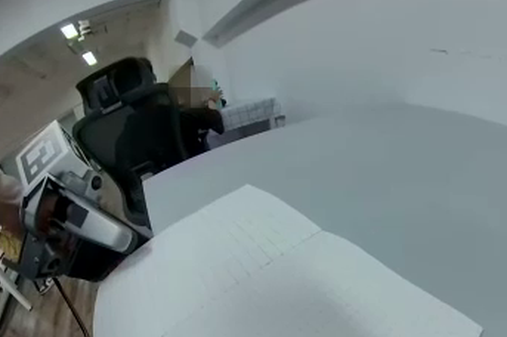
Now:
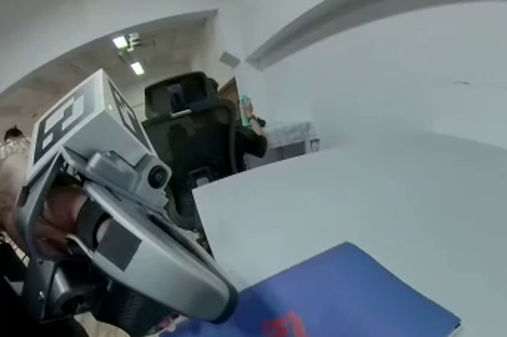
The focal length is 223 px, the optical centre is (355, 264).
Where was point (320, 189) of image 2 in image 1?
[287, 169]
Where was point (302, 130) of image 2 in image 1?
[265, 108]
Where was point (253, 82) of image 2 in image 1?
[211, 60]
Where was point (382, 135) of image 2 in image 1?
[352, 108]
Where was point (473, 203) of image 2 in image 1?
[465, 178]
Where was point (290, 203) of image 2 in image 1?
[253, 188]
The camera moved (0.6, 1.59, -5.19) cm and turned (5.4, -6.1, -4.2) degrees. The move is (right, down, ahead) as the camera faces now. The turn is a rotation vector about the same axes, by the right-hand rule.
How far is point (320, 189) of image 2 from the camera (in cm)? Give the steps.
In image 1: (287, 169)
Lens distortion: too large to triangulate
Depth ≈ 40.5 cm
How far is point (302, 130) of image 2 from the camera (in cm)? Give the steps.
In image 1: (265, 108)
Lens distortion: too large to triangulate
Depth ≈ 159.2 cm
